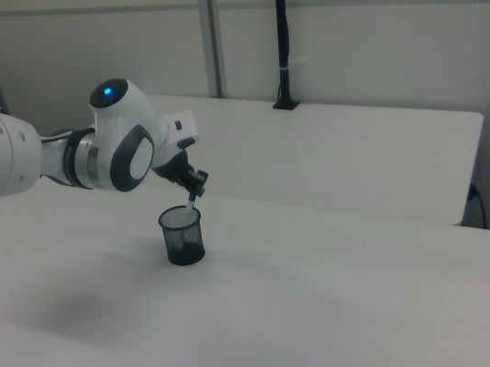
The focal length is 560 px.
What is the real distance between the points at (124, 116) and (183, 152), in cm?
19.3
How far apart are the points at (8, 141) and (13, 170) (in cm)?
3.5
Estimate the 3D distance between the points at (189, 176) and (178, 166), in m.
0.039
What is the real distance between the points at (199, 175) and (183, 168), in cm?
3.7
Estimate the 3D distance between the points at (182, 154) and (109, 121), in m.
0.203
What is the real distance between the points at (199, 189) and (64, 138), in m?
0.306
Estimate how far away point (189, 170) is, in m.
1.091
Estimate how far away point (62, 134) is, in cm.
95.4
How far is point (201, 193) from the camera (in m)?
1.177
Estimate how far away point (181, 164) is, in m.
1.064
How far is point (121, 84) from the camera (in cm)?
90.2
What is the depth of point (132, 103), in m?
0.903
